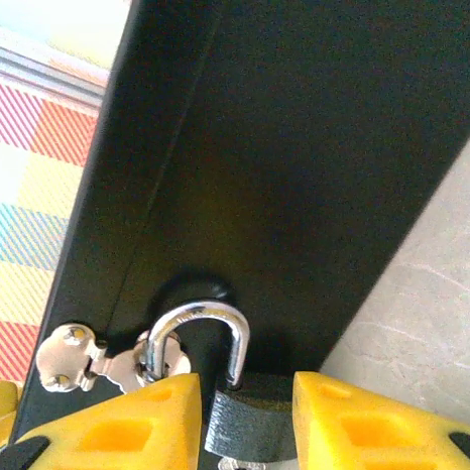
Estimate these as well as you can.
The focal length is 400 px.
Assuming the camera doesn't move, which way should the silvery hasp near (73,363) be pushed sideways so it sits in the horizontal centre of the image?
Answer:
Right
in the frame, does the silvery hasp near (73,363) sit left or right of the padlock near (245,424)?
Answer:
Left
